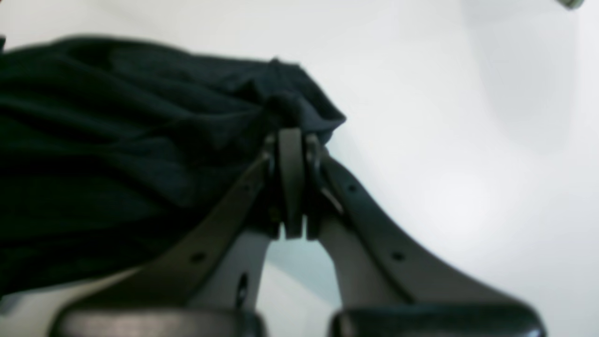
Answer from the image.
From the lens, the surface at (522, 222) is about 7.7 inches away.
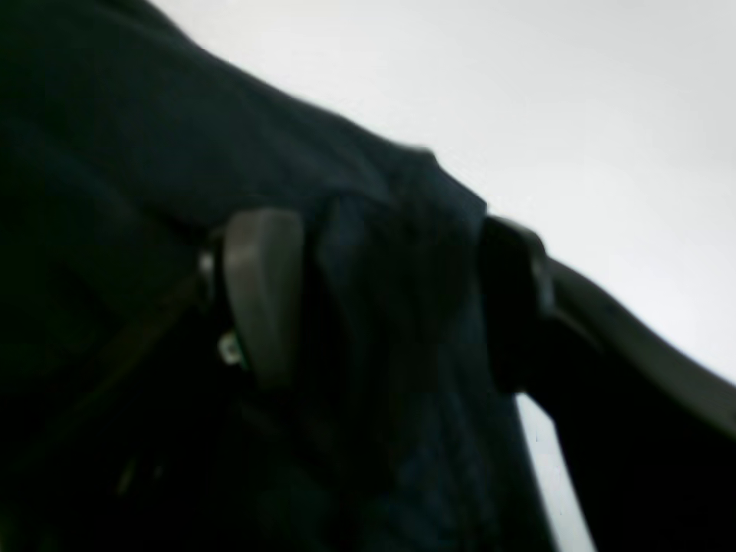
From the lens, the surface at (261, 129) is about 4.6 inches away.
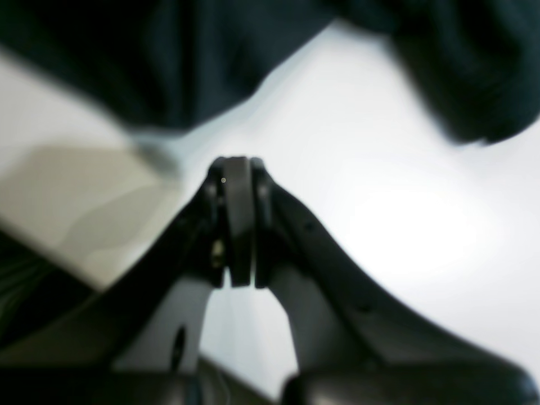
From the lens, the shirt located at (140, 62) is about 5.1 inches away.
